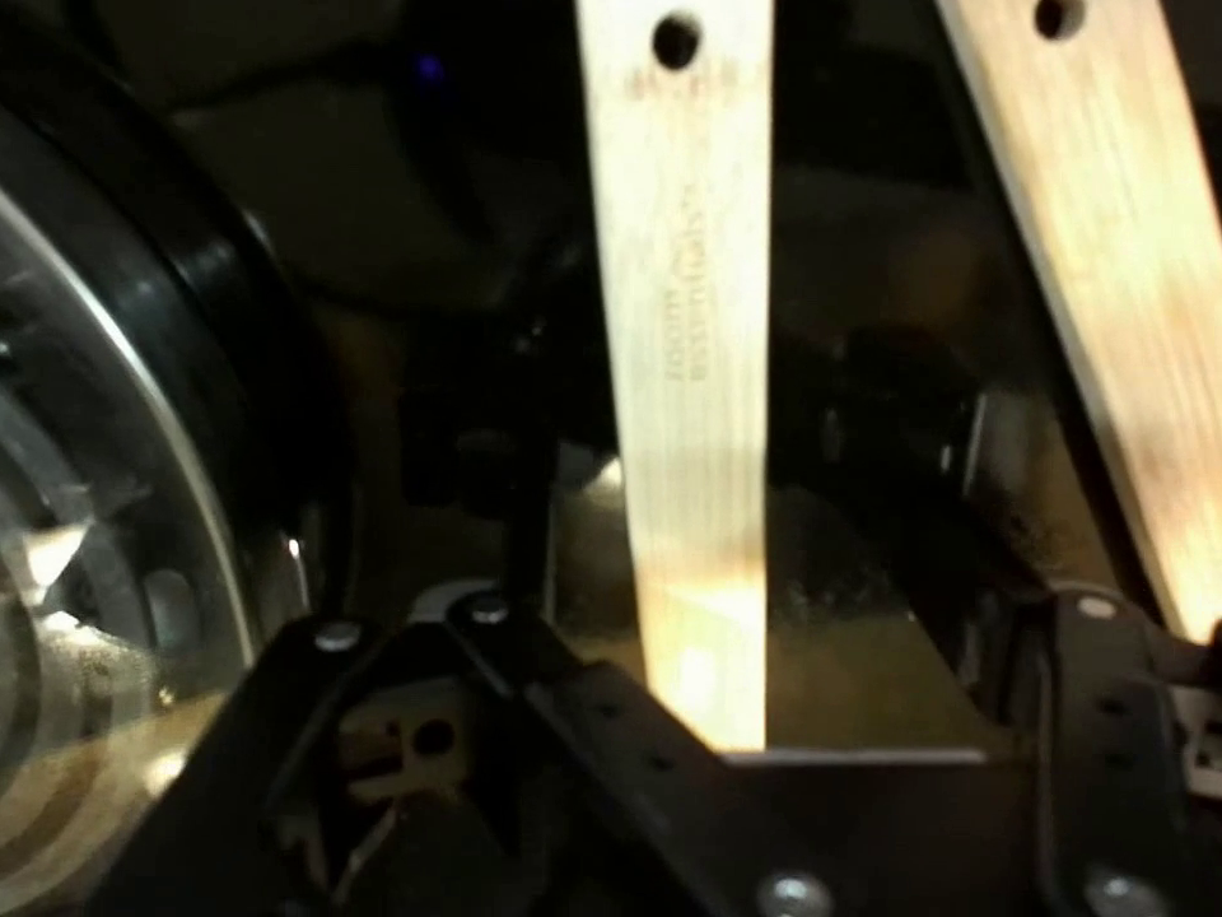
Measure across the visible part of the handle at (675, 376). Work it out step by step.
True span ~ 2.5 cm
Endpoints: (611, 376), (768, 376)
Span in the image = 768 - 611 = 157 px
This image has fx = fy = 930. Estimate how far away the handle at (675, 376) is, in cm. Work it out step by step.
Distance = focal length * true span / span in the image = 930 * 2.5 / 157 = 14.8 cm
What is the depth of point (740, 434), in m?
0.153
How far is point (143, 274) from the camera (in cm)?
13.2
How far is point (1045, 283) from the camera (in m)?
0.145
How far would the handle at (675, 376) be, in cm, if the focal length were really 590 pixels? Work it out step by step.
Distance = focal length * true span / span in the image = 590 * 2.5 / 157 = 9.4 cm
